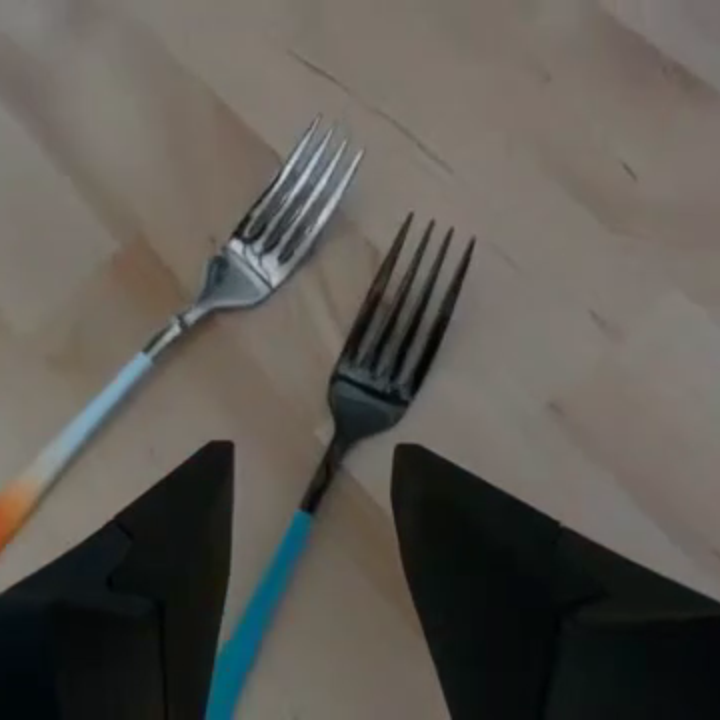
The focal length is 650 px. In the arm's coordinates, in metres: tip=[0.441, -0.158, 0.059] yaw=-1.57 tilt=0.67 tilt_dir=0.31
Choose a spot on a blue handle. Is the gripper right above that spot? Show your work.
Blue handle: pixel (237, 657)
Spot straight below the gripper: (361, 503)
Gap right in the picture ~ -0.033 m
Gap up in the picture ~ -0.037 m
Picture right, in the arm's axes = (cos(yaw), sin(yaw)) = (cos(-1.57), sin(-1.57)) = (0.001, -1.000)
Picture up, in the arm's axes = (-sin(yaw), cos(yaw)) = (1.000, 0.001)
Move = gap right * picture right + gap up * picture up = -0.033 * (0.001, -1.000) + (-0.037) * (1.000, 0.001) = (-0.037, 0.033) m
New position = tip + move = (0.441, -0.158) + (-0.037, 0.033) = (0.404, -0.125) m
Distance to move = sqrt((-0.037)**2 + 0.033**2) = 0.050 m
Lined up (within 0.02 m)? 0.050 >= 0.02, so no
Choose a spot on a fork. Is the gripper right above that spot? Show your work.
Fork: pixel (269, 247)
Spot straight below the gripper: (361, 503)
Gap right in the picture ~ -0.022 m
Gap up in the picture ~ 0.070 m
Picture right, in the arm's axes = (cos(yaw), sin(yaw)) = (cos(-1.57), sin(-1.57)) = (0.001, -1.000)
Picture up, in the arm's axes = (-sin(yaw), cos(yaw)) = (1.000, 0.001)
Move = gap right * picture right + gap up * picture up = -0.022 * (0.001, -1.000) + 0.070 * (1.000, 0.001) = (0.070, 0.022) m
New position = tip + move = (0.441, -0.158) + (0.070, 0.022) = (0.511, -0.136) m
Distance to move = sqrt(0.070**2 + 0.022**2) = 0.073 m
Lined up (within 0.02 m)? 0.073 >= 0.02, so no
